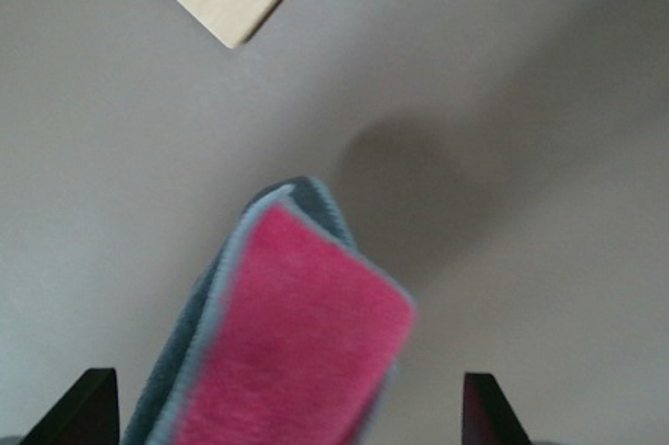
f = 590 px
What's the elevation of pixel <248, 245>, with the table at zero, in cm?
23.8

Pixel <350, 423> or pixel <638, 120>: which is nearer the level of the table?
pixel <638, 120>

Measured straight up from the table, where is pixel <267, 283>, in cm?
24.6

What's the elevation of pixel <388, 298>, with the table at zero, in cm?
23.4

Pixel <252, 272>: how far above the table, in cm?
24.5

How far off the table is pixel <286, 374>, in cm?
26.6

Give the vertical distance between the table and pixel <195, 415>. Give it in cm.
28.6

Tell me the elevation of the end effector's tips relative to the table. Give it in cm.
29.5

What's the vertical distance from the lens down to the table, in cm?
41.9

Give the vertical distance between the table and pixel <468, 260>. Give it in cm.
0.0

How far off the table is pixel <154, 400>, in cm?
27.8

